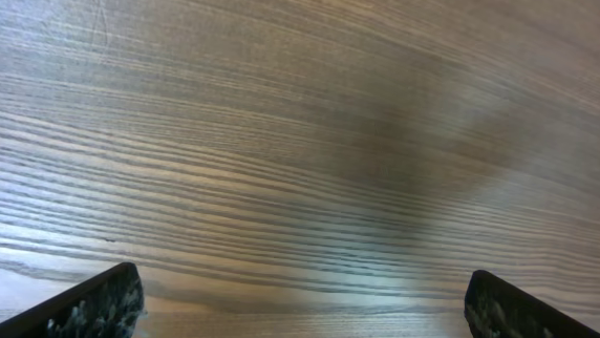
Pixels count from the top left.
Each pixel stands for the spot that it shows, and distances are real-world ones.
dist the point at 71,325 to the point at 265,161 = 21.3 cm.
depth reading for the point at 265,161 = 27.9 cm.
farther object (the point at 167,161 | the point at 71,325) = The point at 167,161.
